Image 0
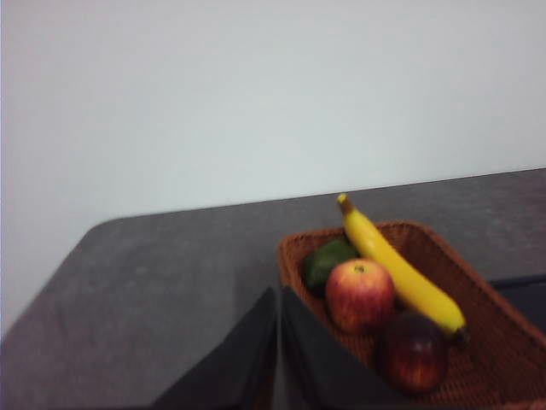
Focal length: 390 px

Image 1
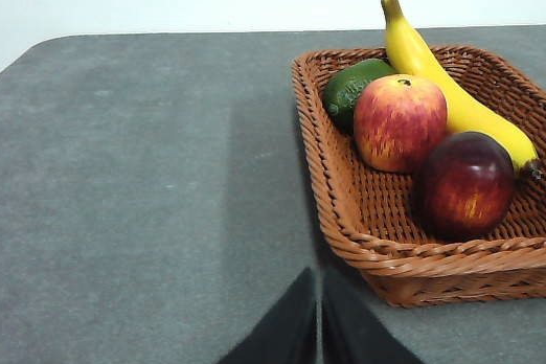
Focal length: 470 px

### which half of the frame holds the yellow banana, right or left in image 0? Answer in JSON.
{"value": "right"}

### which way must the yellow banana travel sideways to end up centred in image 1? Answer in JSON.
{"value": "left"}

